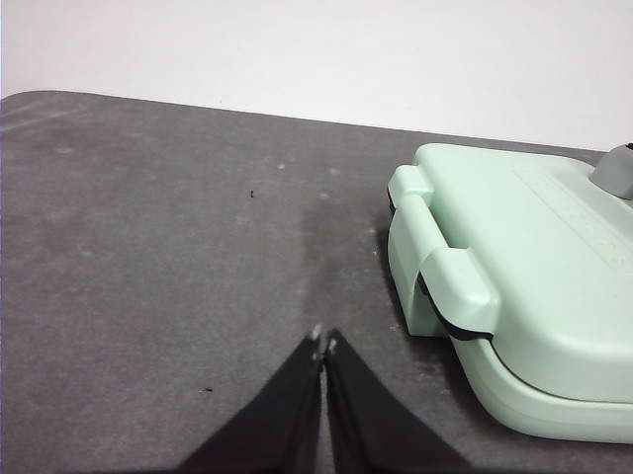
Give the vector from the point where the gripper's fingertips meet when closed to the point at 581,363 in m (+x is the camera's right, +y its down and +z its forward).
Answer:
(0.109, 0.025, 0.071)

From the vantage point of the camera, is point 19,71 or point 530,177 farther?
point 19,71

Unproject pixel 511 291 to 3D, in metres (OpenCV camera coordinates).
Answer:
(0.092, 0.027, 0.221)

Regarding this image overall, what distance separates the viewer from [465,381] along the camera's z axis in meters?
0.280

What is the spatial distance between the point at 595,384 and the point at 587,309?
0.034m

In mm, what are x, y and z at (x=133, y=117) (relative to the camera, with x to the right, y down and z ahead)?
(-258, -163, 610)

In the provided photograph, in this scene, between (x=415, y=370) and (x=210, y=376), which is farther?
(x=415, y=370)

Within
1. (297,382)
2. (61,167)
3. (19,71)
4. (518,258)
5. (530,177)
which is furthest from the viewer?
(19,71)

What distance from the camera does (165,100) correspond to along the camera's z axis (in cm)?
67.5

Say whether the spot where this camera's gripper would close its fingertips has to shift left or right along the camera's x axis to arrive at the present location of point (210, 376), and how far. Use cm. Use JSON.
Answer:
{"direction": "left", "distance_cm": 6.6}

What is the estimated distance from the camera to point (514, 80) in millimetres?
697

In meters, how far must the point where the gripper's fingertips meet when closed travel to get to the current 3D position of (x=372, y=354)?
0.175

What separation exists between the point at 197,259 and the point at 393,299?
15.5cm

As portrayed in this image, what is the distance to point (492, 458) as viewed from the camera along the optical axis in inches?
9.31

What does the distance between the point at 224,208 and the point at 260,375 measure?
202 mm

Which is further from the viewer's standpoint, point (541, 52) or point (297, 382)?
point (541, 52)

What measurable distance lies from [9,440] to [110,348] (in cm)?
6.7

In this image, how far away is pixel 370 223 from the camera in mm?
438

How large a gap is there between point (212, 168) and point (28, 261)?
0.219 meters

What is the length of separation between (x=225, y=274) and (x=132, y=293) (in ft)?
0.215

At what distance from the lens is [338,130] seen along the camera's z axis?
26.30 inches

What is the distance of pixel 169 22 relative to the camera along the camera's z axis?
62.3 cm

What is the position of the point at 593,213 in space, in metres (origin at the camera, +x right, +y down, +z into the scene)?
(0.183, -0.016, 0.306)

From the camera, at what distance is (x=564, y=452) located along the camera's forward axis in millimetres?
245

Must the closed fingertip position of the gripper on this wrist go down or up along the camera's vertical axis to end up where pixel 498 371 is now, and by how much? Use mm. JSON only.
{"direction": "down", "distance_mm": 36}

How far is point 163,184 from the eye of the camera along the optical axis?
17.78 inches

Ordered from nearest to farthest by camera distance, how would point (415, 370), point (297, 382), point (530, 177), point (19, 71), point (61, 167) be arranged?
1. point (297, 382)
2. point (415, 370)
3. point (530, 177)
4. point (61, 167)
5. point (19, 71)
